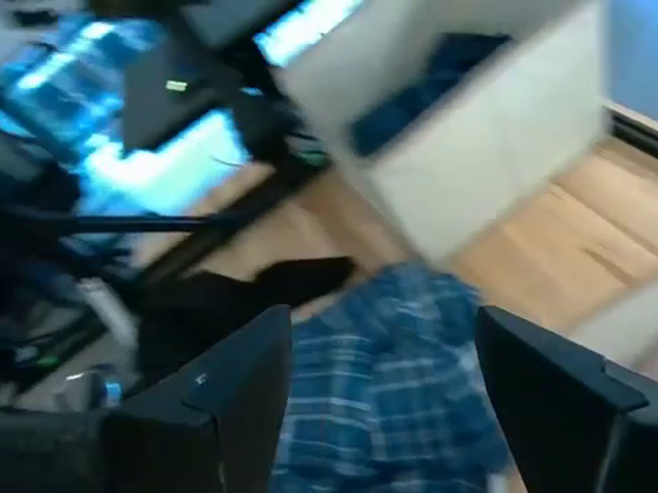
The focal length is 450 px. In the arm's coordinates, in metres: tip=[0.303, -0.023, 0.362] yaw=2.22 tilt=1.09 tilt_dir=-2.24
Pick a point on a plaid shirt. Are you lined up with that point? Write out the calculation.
Plaid shirt: at (390, 426)
Spot straight below the gripper: below the picture
Gap right in the picture ≈ -0.120 m
Gap up in the picture ≈ 0.071 m
Picture right, in the arm's axes = (cos(yaw), sin(yaw)) = (cos(2.22), sin(2.22)) = (-0.605, 0.797)
Picture up, in the arm's axes = (-sin(yaw), cos(yaw)) = (-0.797, -0.605)
Move = gap right × picture right + gap up × picture up = -0.120 × (-0.605, 0.797) + 0.071 × (-0.797, -0.605) = (0.016, -0.139) m
Goal = tip + move = (0.303, -0.023) + (0.016, -0.139) = (0.319, -0.162) m
Distance to move = √(0.016² + (-0.139)²) = 0.140 m
Lined up (within 0.02 m)? 0.140 ≥ 0.02, so no
